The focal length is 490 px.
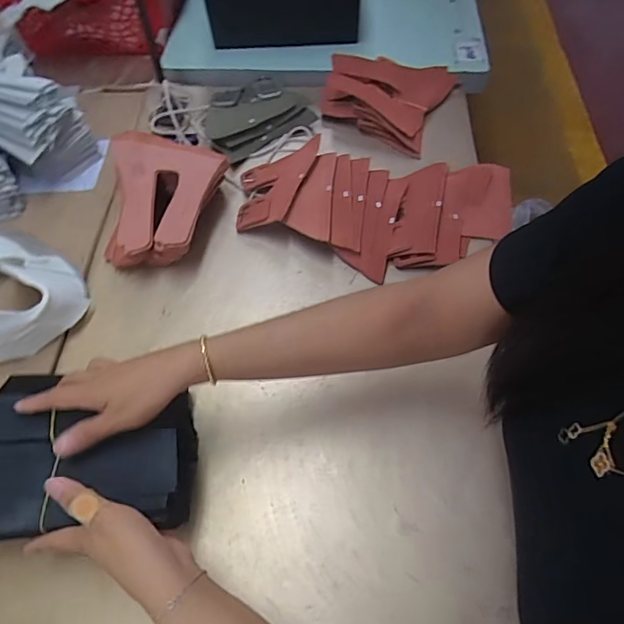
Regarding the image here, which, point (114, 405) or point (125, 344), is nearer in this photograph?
point (114, 405)

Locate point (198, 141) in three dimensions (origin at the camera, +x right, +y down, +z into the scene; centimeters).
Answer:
(-17.3, -26.0, 74.6)

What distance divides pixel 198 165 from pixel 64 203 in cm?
21.2

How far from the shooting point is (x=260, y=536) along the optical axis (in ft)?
1.518

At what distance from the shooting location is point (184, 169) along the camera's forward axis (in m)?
0.636

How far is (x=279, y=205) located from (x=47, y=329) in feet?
1.024

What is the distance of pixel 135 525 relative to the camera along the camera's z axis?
1.204ft

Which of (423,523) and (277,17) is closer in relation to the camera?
(423,523)

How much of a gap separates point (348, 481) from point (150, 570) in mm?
208

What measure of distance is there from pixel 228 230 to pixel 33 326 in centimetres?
26.3

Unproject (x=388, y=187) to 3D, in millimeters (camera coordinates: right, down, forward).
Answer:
(103, -168, 659)

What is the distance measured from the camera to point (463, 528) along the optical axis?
1.499 ft

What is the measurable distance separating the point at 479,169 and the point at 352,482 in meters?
0.466

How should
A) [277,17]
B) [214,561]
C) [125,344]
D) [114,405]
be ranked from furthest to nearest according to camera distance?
[277,17] → [125,344] → [214,561] → [114,405]

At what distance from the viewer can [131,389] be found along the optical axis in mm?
413

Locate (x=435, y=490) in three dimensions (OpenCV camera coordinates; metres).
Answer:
(0.120, 0.173, 0.475)

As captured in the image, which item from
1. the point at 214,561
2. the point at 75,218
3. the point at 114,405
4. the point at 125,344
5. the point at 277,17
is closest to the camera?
the point at 114,405

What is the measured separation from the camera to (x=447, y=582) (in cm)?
43.9

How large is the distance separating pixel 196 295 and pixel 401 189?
304 mm

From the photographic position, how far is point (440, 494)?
1.550ft

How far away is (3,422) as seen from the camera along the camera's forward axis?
435mm

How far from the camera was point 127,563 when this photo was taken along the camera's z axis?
349mm

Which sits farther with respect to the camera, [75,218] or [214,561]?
[75,218]
